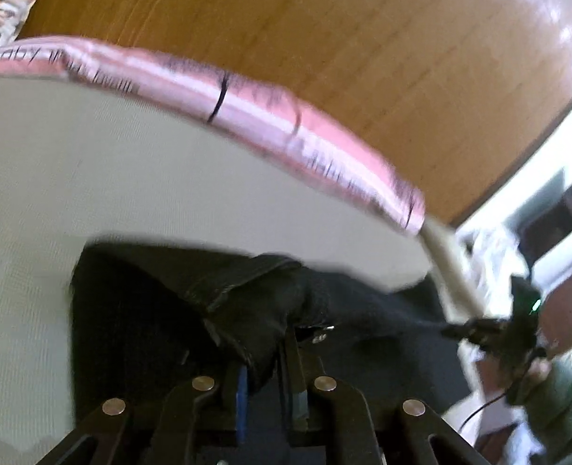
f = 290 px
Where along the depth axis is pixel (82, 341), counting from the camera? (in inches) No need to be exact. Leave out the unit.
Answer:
6
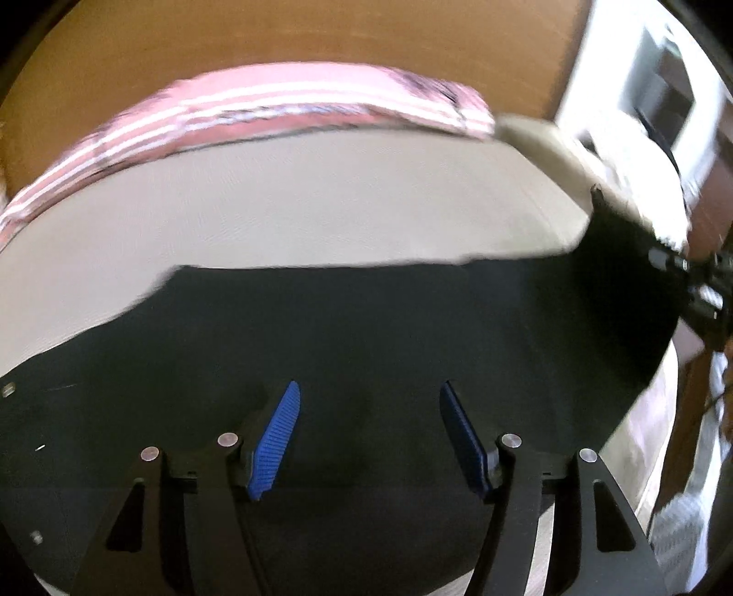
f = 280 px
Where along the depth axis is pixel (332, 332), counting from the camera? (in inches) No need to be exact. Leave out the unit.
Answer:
7
